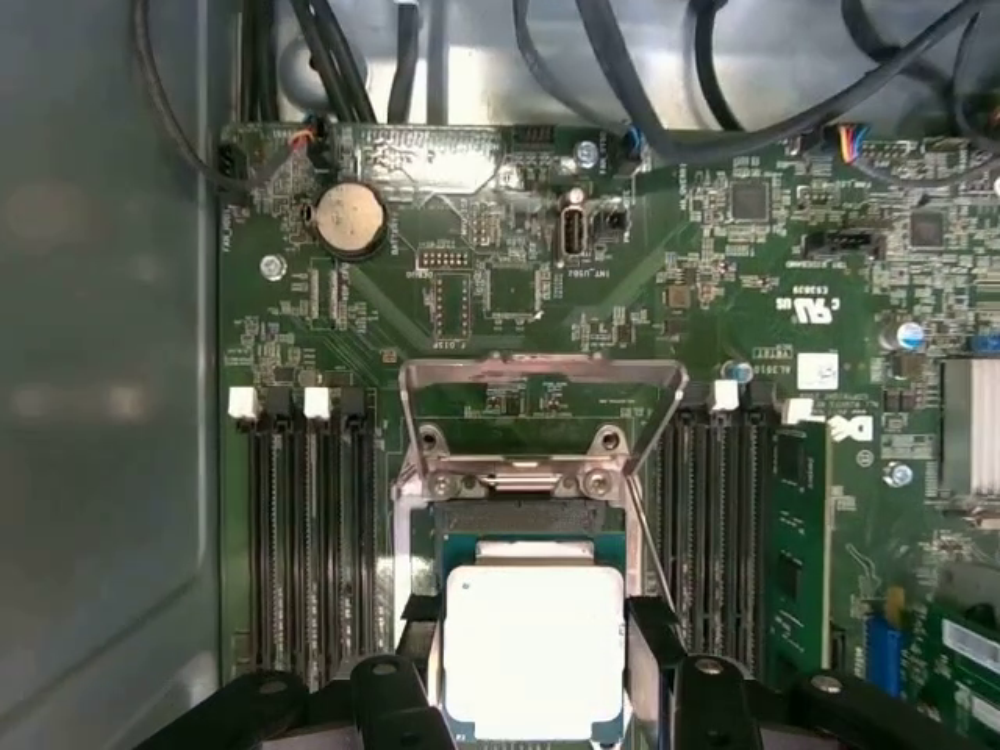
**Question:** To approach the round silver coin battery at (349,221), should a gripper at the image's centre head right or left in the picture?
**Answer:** left

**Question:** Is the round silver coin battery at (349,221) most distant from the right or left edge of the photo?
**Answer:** right

